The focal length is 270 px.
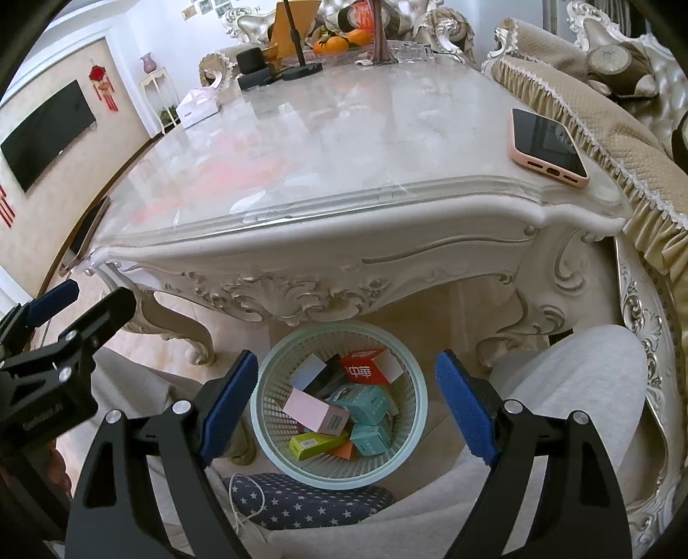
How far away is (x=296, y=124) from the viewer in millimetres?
272

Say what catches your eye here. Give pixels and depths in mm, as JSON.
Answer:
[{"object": "red carton", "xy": [371, 367], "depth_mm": 366}, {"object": "desk", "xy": [387, 224], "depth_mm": 172}, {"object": "pink box", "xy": [316, 411], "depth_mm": 338}, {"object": "wastebasket", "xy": [267, 413], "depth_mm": 354}, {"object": "pink case", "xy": [548, 145], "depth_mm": 162}, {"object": "lime-green box", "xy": [316, 443], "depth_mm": 340}]

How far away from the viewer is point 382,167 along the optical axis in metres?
0.184

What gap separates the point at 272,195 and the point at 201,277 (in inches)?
6.54

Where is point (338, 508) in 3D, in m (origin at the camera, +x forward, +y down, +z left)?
(0.213, 0.252, 0.011)

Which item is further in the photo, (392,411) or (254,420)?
(392,411)

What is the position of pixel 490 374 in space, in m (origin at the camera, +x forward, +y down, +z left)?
(0.432, 0.177, -0.274)

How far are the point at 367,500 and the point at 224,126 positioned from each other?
58.6cm

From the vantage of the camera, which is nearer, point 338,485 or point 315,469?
point 338,485

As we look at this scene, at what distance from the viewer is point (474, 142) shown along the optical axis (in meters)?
0.192

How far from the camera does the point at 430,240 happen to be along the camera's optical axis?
228 mm

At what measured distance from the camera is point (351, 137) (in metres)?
0.223

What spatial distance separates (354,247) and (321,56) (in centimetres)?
65.5

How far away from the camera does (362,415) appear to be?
1.203 ft

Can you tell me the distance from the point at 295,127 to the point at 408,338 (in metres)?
0.485

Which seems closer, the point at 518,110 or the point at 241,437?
the point at 518,110

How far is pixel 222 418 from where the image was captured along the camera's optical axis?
0.231 ft

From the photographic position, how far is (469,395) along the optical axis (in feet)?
0.257
